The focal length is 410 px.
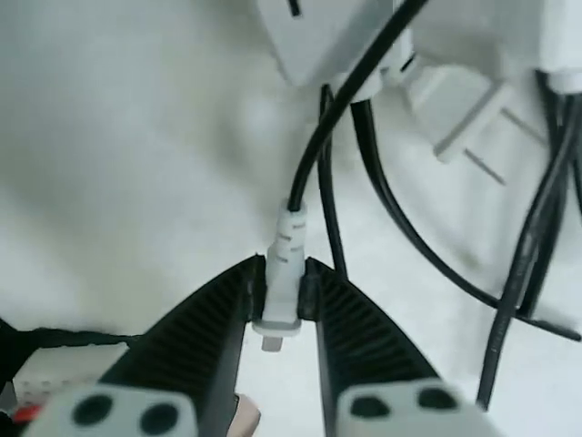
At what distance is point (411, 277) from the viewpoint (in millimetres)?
146

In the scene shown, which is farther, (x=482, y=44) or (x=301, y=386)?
(x=301, y=386)

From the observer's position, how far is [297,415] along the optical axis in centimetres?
20.0

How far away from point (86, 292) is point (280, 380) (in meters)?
0.091

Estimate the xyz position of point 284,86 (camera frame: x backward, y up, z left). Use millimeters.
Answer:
(-114, 37, 5)

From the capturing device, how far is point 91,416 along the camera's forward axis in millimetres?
71

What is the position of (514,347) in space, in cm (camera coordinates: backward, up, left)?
(-16.0, -5.0, -8.3)

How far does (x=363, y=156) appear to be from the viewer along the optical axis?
11.2 cm

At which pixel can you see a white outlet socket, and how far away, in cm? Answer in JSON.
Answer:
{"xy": [309, 35], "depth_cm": 8.1}

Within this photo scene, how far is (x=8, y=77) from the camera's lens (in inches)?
4.73

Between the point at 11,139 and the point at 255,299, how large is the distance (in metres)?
0.094

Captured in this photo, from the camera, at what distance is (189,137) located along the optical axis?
0.410ft

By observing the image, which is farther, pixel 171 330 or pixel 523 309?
pixel 523 309

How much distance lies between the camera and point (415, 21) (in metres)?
0.102

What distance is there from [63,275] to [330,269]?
0.361ft

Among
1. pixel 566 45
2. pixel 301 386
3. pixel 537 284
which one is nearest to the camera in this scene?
pixel 566 45

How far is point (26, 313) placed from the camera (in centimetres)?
17.7

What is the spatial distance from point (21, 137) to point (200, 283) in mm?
76

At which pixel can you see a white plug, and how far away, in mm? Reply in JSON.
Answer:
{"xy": [278, 292], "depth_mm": 118}
